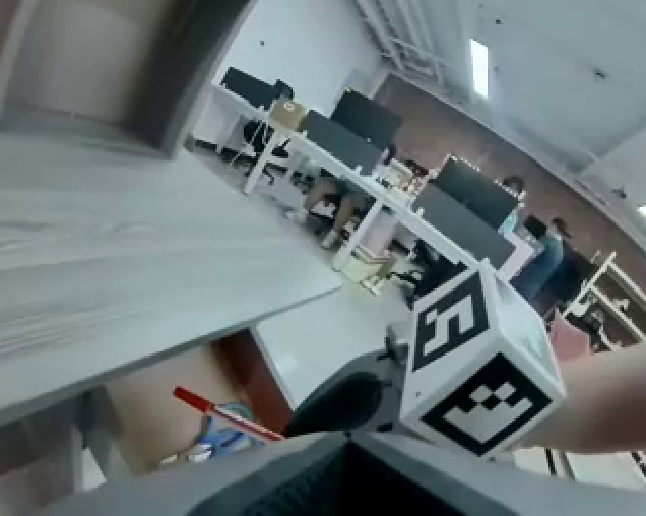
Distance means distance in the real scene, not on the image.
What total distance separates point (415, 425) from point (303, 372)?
1.317 m

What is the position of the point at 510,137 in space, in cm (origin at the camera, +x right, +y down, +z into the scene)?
(268.9, -182.7, 388.0)

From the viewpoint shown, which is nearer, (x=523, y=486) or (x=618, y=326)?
(x=523, y=486)

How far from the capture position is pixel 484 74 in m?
2.873

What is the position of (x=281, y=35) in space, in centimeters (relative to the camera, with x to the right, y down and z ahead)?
(-52.1, -262.4, 323.6)

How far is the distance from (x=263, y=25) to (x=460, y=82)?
285.9 centimetres

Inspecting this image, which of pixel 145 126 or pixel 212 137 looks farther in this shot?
pixel 212 137

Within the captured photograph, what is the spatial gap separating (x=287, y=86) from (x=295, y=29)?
0.698 meters

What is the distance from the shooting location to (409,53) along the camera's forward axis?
4.184 metres

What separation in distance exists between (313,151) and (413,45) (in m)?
2.908

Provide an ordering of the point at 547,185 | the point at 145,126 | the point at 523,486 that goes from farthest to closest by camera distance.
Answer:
the point at 547,185 > the point at 145,126 > the point at 523,486

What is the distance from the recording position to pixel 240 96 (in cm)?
289.5

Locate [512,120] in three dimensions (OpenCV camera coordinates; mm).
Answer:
(2732, -2085, 3860)

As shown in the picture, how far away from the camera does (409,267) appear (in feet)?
10.532

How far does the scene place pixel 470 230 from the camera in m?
1.745

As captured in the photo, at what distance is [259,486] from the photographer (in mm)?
65

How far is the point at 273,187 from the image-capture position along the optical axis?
3584 mm

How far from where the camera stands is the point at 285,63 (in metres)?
3.520

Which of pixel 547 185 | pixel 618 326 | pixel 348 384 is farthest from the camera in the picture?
pixel 547 185

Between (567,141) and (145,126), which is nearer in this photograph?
(145,126)

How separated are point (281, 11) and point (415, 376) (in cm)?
409.9

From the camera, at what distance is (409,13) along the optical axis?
10.115 feet

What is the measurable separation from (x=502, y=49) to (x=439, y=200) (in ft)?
7.744
